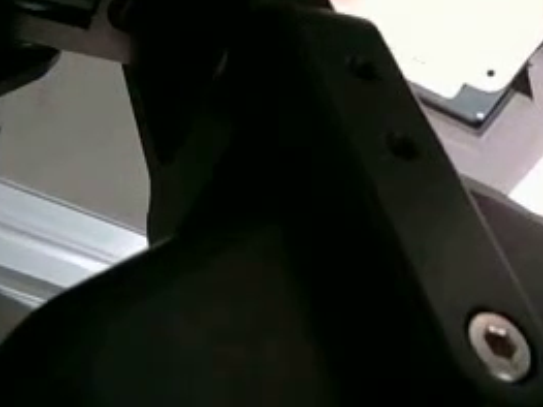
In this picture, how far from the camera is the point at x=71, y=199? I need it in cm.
20.6 cm

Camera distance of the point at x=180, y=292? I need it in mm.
71 mm

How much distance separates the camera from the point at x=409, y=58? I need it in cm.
14.7 cm

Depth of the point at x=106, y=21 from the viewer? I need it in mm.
106 mm

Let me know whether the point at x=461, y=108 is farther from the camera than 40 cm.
no

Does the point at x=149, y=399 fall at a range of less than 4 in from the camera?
yes

